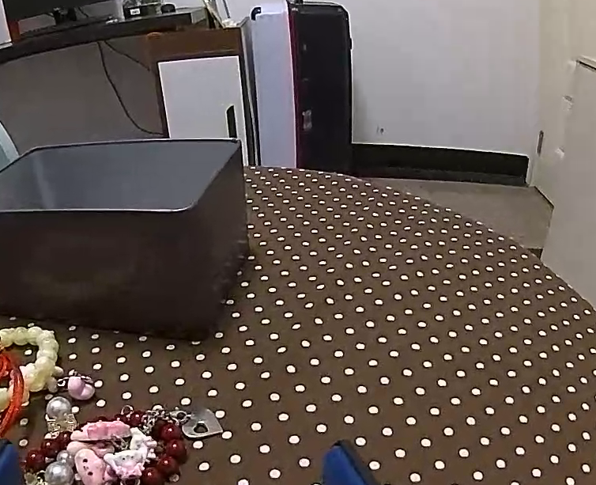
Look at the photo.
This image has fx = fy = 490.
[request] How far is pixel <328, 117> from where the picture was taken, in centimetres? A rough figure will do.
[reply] Approximately 167cm.
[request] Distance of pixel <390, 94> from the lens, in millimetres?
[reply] Approximately 2138mm.
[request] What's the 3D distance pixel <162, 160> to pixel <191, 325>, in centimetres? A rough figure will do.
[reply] Approximately 11cm.
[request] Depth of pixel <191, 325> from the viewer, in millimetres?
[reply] Approximately 215mm.
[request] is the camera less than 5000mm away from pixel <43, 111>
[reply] Yes.
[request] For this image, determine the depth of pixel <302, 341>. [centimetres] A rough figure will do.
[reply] Approximately 22cm.
